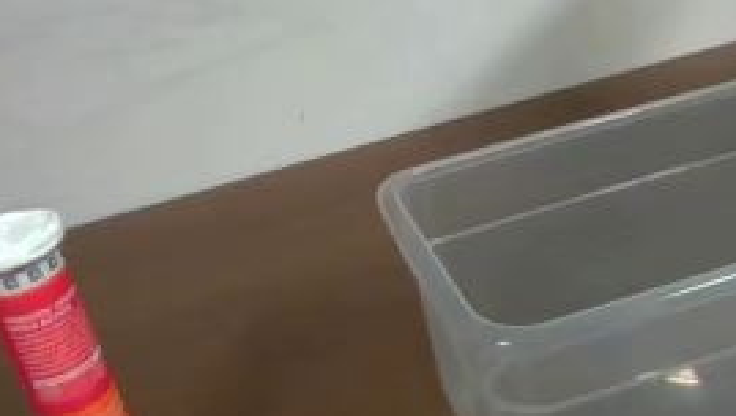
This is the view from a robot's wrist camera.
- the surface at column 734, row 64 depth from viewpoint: 0.697 m
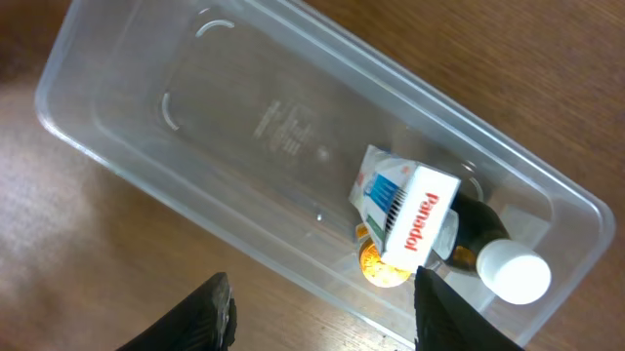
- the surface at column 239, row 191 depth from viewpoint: 0.283 m
